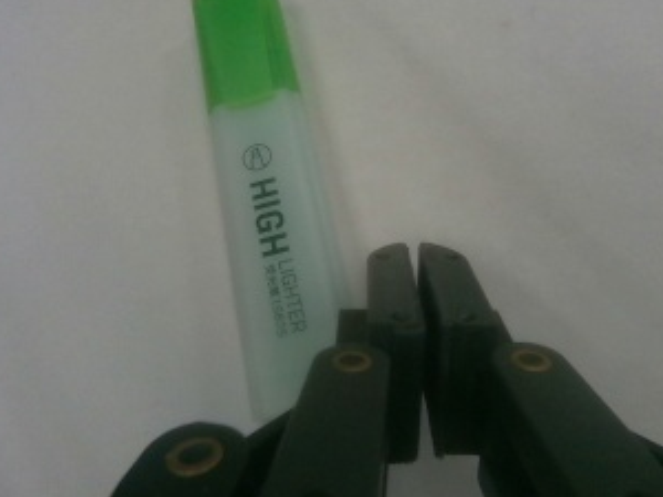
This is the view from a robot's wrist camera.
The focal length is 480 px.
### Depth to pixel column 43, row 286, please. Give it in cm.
around 12.9 cm

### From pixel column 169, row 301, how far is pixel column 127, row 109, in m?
around 0.059 m

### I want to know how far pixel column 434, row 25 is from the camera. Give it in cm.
around 13.5 cm

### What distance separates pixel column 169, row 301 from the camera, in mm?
around 123 mm

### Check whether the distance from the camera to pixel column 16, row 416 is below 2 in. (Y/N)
N

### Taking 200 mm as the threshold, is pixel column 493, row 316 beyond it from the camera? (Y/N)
N

